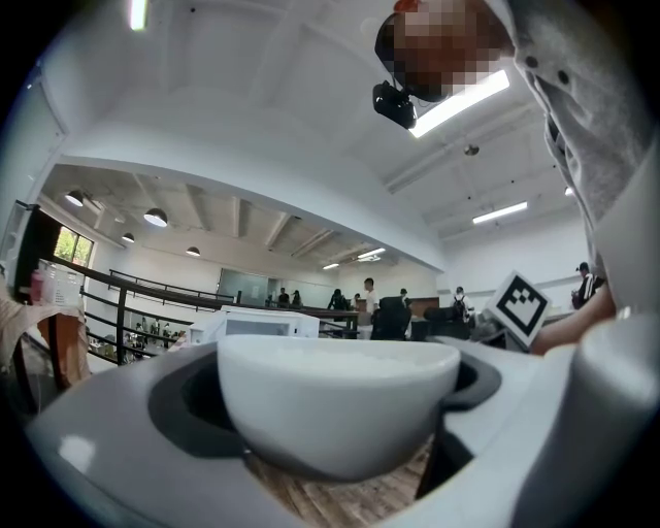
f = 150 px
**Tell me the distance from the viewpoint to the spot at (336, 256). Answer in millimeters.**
5370 millimeters

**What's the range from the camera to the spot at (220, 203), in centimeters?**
364.6 centimeters

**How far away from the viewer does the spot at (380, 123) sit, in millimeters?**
1828 millimeters

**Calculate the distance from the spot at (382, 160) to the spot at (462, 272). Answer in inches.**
143.6 inches

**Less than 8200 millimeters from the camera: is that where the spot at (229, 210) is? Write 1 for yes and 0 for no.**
1

